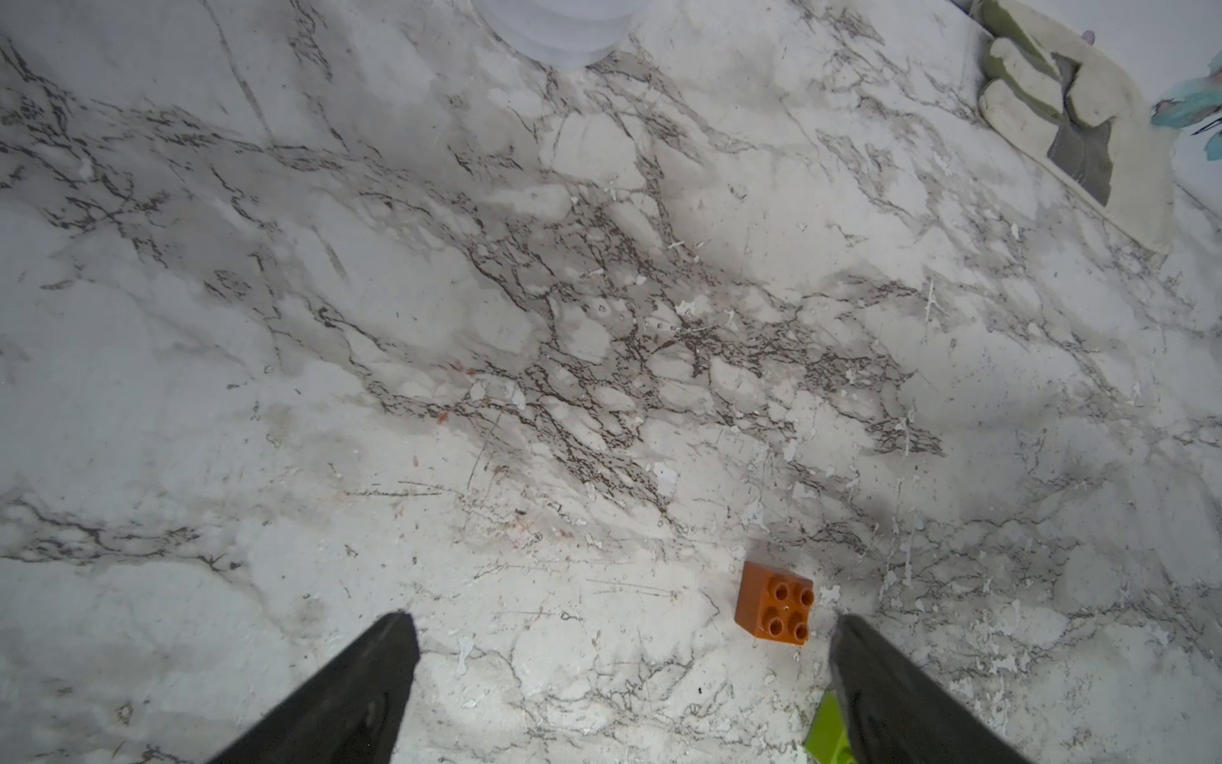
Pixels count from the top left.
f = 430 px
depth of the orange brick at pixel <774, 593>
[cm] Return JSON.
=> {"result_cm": 21.7}
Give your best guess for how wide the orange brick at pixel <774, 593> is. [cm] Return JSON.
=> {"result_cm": 3.6}
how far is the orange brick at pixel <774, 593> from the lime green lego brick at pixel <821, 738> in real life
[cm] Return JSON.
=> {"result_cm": 9.6}
